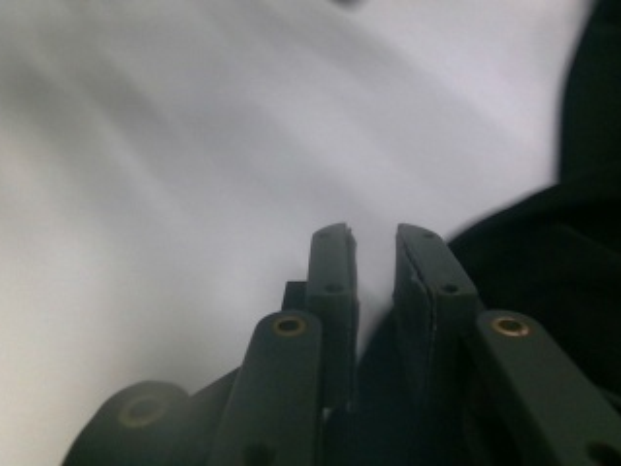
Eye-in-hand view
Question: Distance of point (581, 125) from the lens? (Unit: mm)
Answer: 158 mm.

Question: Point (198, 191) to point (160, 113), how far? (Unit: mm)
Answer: 41 mm.

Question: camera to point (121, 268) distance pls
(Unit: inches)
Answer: 5.2 in.

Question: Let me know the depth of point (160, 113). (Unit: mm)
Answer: 165 mm.

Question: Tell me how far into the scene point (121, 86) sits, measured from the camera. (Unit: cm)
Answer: 17.2 cm.

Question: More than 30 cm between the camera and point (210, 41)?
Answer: No.

